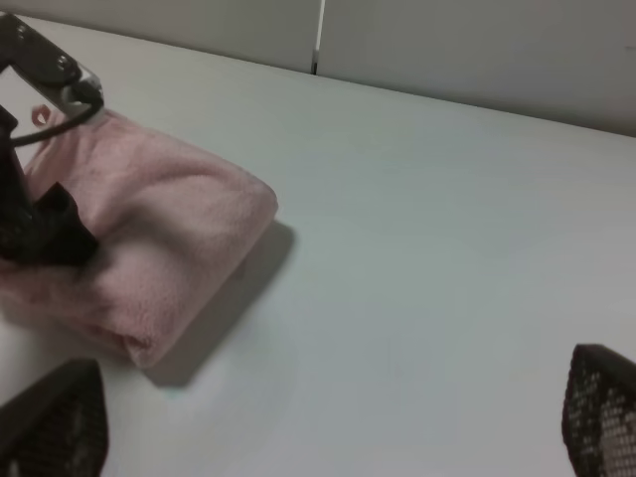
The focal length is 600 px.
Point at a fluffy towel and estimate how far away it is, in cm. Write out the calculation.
Pixel: (175, 216)
Endpoints: (79, 330), (176, 140)
Apparent size = sqrt((176 - 79)^2 + (330 - 140)^2) = 213 px
Actual size ≈ 15.7 cm
Distance = focal length * actual size / apparent size = 600 * 15.7 / 213 = 44.2 cm
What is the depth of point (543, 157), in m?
0.63
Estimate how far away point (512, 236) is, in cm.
54.4
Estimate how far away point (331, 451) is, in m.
0.39
